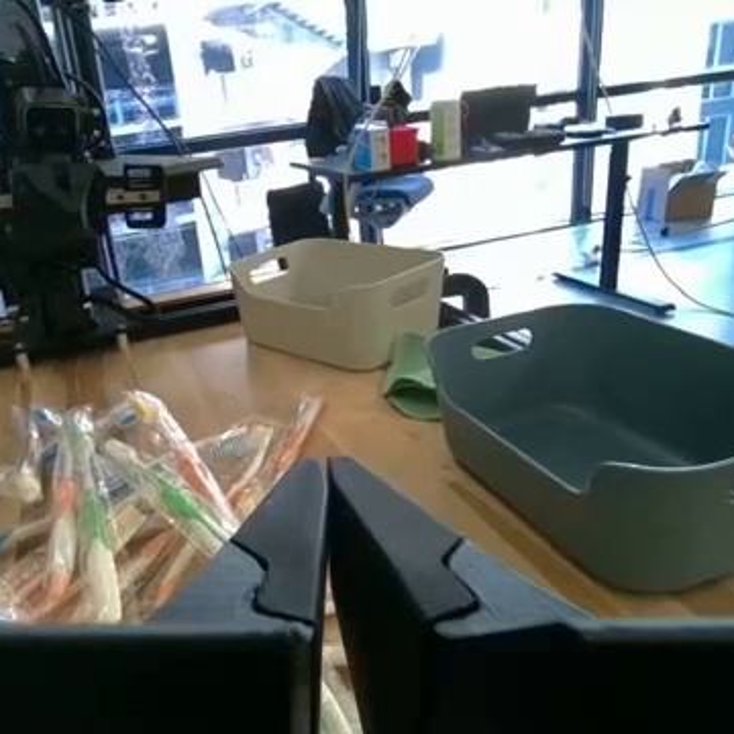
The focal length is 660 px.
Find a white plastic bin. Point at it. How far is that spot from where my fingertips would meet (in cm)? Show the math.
Where the fingertips would meet: at (333, 480), depth ~ 10.9 cm
White plastic bin: at (327, 312), depth ~ 59.0 cm
Forward = object depth - fingertip depth = 59.0 - 10.9 = 48.1 cm
Right of the fingertips ~ 4.1 cm
Down from the fingertips ~ -6.7 cm
Distance = sqrt(forward**2 + right**2 + down**2) = sqrt(48.1**2 + 4.1**2 + (-6.7)**2) = 48.7 cm
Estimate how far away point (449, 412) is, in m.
0.418
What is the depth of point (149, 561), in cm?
36.4
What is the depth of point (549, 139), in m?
2.552
